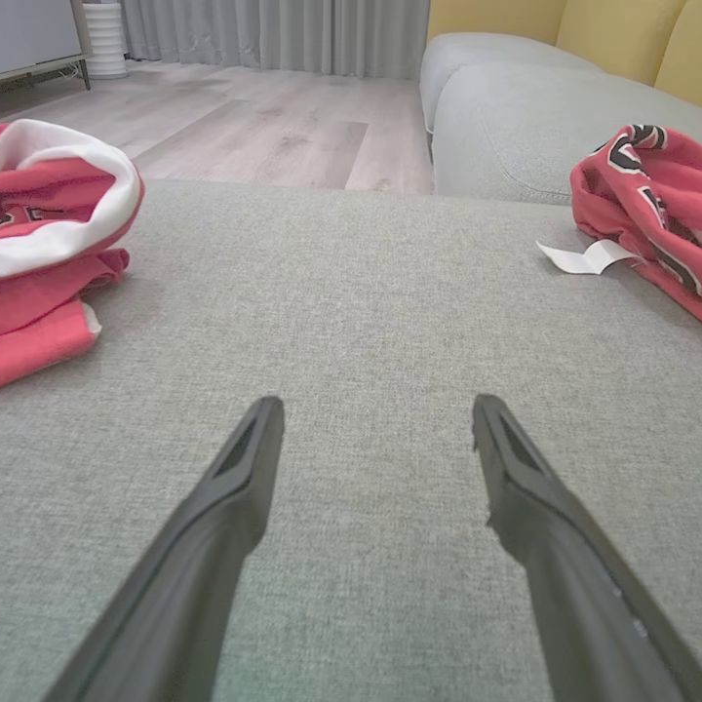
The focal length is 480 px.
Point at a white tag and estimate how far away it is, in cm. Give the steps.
Position in the image: (585, 264)
Edges: (550, 259), (635, 255)
Apparent span = √((635 - 550)² + (259 - 255)²) = 85 px
Actual span ≈ 4.8 cm
Depth = focal length × actual span / apparent span = 480 × 4.8 / 85 = 27.1 cm
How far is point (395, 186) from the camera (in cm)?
150.6
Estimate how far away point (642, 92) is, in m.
1.01
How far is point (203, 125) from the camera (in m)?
1.95
